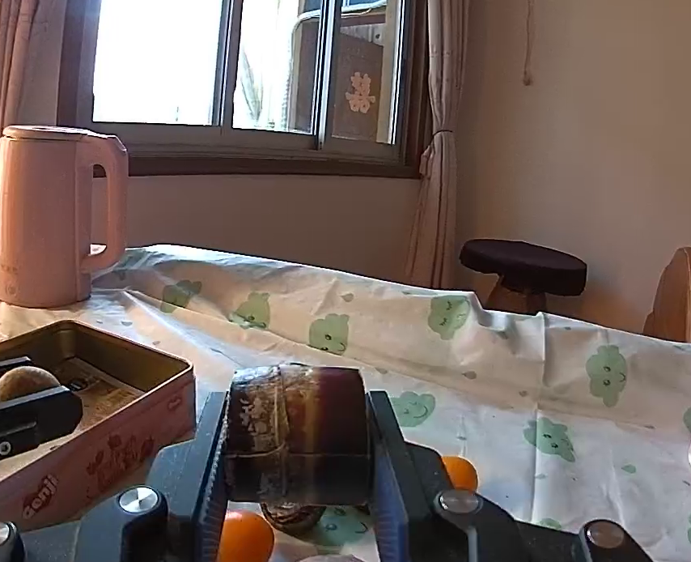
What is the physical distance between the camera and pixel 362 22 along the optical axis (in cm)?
214.0

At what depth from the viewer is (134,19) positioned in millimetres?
1277

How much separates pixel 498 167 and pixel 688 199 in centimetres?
104.9

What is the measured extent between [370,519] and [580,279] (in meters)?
1.996

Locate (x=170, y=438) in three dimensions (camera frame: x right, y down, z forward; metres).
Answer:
(-0.119, 0.110, 0.317)

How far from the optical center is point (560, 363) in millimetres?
446

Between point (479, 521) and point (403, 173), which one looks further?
point (403, 173)

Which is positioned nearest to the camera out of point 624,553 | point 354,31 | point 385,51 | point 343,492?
point 624,553

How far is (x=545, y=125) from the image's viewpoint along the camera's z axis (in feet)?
7.738

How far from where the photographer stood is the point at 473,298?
1.786ft

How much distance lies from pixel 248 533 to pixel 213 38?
65.89 inches

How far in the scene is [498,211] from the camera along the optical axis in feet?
8.481

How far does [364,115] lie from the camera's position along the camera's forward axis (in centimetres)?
229.6

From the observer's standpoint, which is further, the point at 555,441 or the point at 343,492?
the point at 555,441

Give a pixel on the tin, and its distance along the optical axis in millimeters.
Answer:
[94,448], 246 millimeters

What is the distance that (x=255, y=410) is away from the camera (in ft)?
0.325

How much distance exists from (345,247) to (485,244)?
0.660 m

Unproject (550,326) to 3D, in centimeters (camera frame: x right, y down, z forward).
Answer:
(21.2, 4.7, 48.1)
